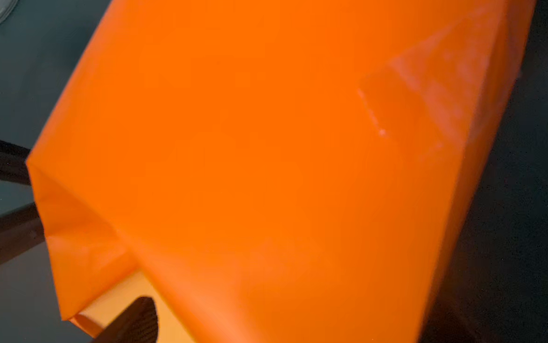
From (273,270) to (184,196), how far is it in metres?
0.029

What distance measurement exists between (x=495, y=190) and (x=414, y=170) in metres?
0.078

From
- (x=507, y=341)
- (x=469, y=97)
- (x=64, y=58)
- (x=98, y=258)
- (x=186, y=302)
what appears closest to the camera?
(x=469, y=97)

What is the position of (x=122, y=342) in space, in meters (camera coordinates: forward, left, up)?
(0.083, 0.036, -0.038)

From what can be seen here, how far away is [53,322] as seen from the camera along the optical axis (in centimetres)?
21.2

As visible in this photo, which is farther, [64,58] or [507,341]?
[64,58]

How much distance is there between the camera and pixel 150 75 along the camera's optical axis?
0.324 ft

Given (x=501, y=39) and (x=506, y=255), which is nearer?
(x=501, y=39)

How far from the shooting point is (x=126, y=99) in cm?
10.2

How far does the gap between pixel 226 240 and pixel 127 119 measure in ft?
0.176

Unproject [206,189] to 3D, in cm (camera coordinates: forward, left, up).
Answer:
(7.7, 1.6, -0.3)

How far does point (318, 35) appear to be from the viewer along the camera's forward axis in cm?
7.0

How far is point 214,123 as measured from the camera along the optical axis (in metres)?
0.080

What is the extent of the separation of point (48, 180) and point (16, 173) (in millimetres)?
59

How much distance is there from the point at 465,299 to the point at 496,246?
0.020 m

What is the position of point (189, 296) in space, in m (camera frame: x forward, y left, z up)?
(0.074, 0.018, -0.025)

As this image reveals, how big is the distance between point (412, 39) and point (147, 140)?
2.91 inches

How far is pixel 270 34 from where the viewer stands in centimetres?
7.6

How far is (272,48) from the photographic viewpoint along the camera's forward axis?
7.5 centimetres

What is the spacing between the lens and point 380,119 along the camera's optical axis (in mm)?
60

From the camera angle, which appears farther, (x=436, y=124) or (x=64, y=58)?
(x=64, y=58)

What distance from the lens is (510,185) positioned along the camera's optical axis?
4.29 inches

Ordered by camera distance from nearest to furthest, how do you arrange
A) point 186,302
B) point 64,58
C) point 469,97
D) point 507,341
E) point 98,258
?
point 469,97 < point 186,302 < point 507,341 < point 98,258 < point 64,58
